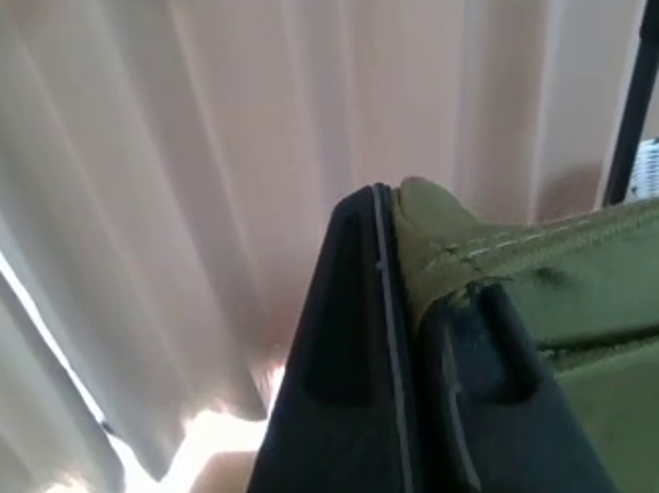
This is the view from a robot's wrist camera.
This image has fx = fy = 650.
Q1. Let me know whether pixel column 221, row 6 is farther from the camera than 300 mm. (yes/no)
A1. yes

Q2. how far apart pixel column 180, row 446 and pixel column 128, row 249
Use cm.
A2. 41.6 cm

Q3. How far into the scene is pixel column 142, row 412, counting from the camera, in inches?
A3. 37.6 in

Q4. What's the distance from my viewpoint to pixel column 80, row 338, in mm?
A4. 816 mm

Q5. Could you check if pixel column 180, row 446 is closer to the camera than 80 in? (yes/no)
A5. yes

